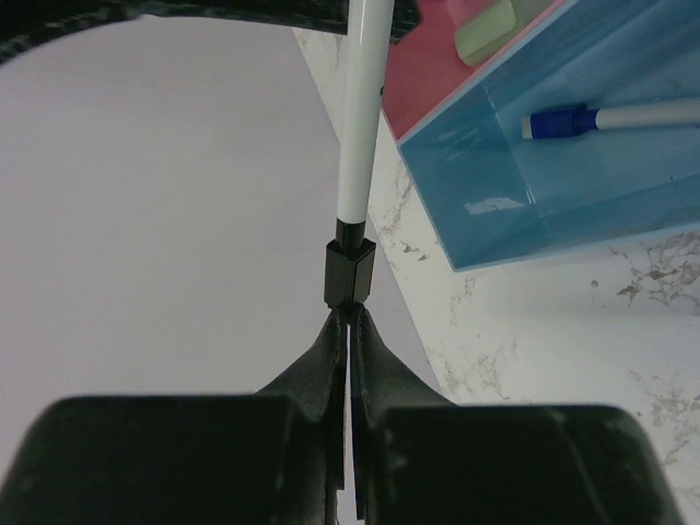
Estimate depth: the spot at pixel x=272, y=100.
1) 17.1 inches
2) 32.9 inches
1
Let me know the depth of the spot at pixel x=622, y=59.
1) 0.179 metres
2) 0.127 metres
1
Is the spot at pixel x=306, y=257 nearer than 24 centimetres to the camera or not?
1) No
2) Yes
1
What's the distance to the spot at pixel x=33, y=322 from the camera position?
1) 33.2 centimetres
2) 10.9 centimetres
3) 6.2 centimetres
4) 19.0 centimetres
1
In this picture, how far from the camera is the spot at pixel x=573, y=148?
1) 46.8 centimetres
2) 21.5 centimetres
2
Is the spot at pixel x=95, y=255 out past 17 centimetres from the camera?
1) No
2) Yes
2
